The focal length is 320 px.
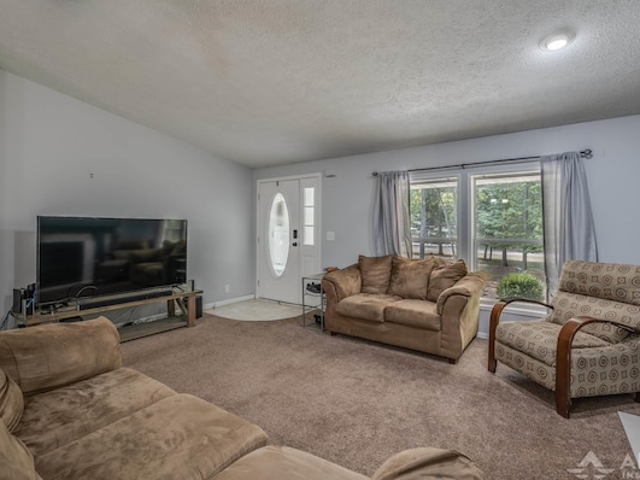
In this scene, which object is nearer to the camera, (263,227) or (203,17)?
(203,17)

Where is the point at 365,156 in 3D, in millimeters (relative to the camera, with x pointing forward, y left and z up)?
(4534, -663, 1197)

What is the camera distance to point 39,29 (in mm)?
2590

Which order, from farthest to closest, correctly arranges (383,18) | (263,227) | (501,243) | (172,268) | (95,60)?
1. (263,227)
2. (172,268)
3. (501,243)
4. (95,60)
5. (383,18)

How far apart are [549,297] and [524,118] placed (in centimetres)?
183

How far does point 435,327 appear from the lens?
2.98 m

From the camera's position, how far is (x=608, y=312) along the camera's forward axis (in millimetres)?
2363

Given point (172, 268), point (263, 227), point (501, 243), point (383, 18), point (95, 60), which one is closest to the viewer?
point (383, 18)

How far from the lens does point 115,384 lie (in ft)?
5.64

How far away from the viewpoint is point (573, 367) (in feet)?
6.81

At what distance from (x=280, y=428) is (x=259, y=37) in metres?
2.66

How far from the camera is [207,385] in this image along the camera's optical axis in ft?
8.69

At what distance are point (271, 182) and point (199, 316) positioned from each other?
243 centimetres

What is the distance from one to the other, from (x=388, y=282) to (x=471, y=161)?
1.74 m

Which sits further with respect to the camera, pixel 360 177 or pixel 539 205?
pixel 360 177

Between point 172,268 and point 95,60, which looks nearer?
point 95,60

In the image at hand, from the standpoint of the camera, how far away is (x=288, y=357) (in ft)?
10.4

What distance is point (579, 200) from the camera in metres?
3.01

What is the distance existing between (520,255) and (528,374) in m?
1.65

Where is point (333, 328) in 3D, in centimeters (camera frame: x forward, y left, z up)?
(375, -16, -102)

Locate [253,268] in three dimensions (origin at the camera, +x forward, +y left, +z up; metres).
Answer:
(5.89, 1.18, -0.51)

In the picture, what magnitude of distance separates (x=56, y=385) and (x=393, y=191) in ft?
11.9

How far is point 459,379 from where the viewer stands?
104 inches
